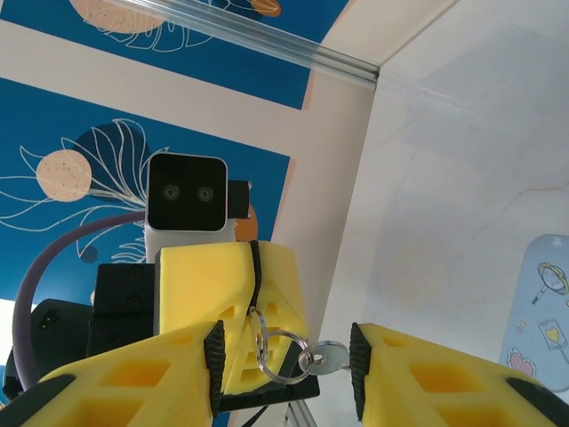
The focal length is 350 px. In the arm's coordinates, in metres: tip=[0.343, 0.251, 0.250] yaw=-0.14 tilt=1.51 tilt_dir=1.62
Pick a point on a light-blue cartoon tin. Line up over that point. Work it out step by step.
Light-blue cartoon tin: at (544, 311)
Where the gripper would land: right of the picture
Gap right in the picture: about -0.030 m
Gap up in the picture: about 0.067 m
Picture right, in the arm's axes = (cos(yaw), sin(yaw)) = (cos(-0.14), sin(-0.14)) = (0.990, -0.140)
Picture up, in the arm's axes = (-sin(yaw), cos(yaw)) = (0.140, 0.990)
Move = gap right * picture right + gap up * picture up = -0.030 * (0.990, -0.140) + 0.067 * (0.140, 0.990) = (-0.020, 0.071) m
New position = tip + move = (0.343, 0.251) + (-0.020, 0.071) = (0.323, 0.322) m
Distance to move = sqrt((-0.020)^2 + 0.071^2) = 0.074 m
Lined up to begin with (within 0.02 m)? 0.074 >= 0.02, so no
